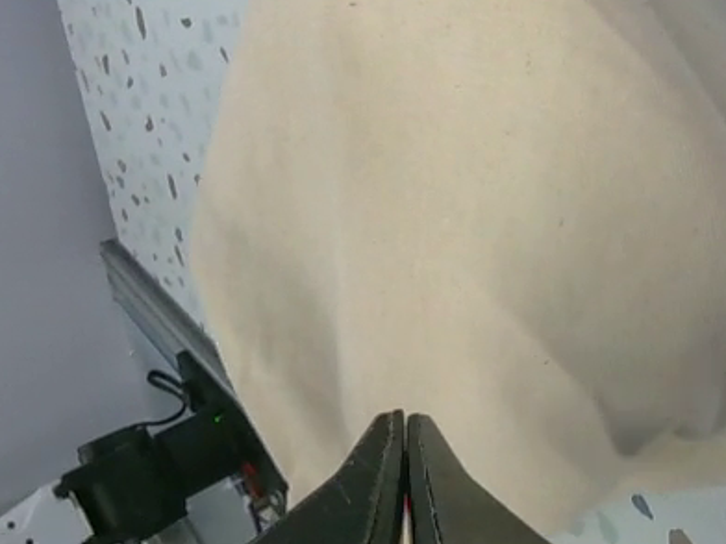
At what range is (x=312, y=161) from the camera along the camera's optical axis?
0.237m

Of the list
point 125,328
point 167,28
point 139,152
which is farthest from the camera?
point 125,328

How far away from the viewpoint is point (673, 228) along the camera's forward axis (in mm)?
133

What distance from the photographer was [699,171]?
12.9 cm

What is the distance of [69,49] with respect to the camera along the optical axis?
0.699m

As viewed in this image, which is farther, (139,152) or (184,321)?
(184,321)

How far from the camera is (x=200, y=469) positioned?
60.6 centimetres

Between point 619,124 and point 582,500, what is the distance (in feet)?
0.287

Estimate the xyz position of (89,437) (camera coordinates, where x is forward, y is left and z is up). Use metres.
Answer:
(0.905, 0.337, -0.205)

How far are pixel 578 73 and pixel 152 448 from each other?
1.710 ft

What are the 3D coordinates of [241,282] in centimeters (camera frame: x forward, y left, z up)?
(32.2, 5.2, -0.5)

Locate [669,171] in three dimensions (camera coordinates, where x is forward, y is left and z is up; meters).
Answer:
(0.132, -0.056, 0.018)

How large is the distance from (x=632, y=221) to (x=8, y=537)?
530 mm

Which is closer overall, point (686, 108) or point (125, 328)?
point (686, 108)

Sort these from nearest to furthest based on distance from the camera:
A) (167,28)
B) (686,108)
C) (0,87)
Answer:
(686,108) → (167,28) → (0,87)

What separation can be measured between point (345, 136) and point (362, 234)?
1.10 inches

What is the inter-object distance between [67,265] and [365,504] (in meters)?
0.770

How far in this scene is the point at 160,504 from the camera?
1.871 ft

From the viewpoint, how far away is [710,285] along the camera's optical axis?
130 millimetres

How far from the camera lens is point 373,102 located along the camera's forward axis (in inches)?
7.74

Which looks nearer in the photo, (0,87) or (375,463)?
(375,463)

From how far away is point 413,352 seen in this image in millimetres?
204

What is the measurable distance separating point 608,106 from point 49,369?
81.7cm
